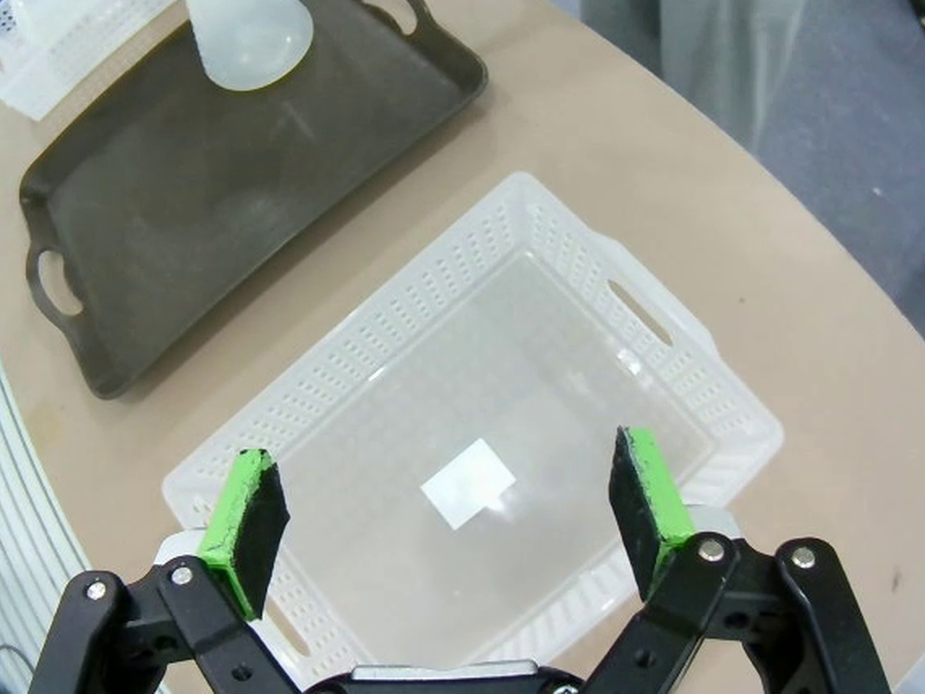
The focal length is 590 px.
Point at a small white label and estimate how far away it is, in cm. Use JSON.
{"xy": [468, 485], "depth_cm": 36.3}
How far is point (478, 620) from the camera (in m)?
0.34
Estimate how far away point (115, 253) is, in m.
0.46
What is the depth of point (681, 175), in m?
0.40
